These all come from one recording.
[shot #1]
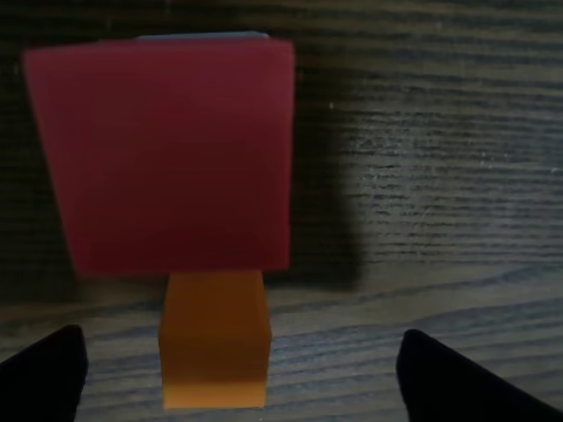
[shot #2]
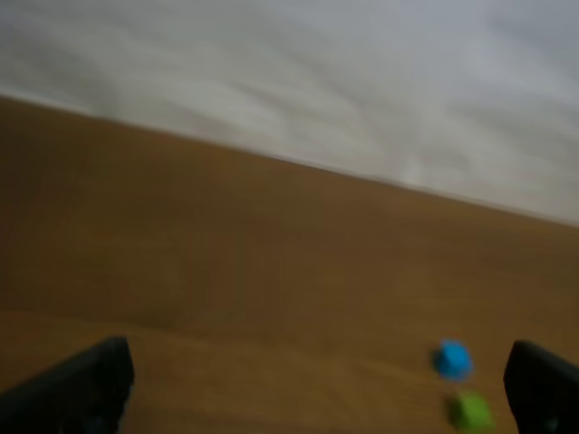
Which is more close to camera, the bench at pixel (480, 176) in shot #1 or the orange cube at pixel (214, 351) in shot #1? Of the bench at pixel (480, 176) in shot #1 and the orange cube at pixel (214, 351) in shot #1, the lower depth value goes to the orange cube.
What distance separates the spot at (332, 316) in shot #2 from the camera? The z-distance from the camera to the spot at (332, 316) in shot #2 is 44.8 cm.
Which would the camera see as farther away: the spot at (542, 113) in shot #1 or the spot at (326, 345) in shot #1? Of the pair the spot at (542, 113) in shot #1 and the spot at (326, 345) in shot #1, the one farther out is the spot at (326, 345) in shot #1.
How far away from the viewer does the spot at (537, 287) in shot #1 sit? The spot at (537, 287) in shot #1 has a depth from the camera of 12.5 cm.
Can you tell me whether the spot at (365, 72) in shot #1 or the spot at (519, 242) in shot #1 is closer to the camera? For the spot at (365, 72) in shot #1 versus the spot at (519, 242) in shot #1, closer to the camera is the spot at (365, 72) in shot #1.
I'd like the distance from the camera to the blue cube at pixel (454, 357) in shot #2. The camera depth at the blue cube at pixel (454, 357) in shot #2 is 40.9 cm.
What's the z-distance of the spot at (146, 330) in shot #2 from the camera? Seen from the camera, the spot at (146, 330) in shot #2 lies at a depth of 38.1 cm.
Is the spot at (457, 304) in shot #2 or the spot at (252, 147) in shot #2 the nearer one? Looking at the spot at (457, 304) in shot #2 and the spot at (252, 147) in shot #2, what sits nearer the lens is the spot at (457, 304) in shot #2.
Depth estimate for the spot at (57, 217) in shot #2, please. The spot at (57, 217) in shot #2 lies at roughly 46.5 cm from the camera.
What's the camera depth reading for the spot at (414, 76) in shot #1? The z-distance from the camera to the spot at (414, 76) in shot #1 is 9.2 cm.
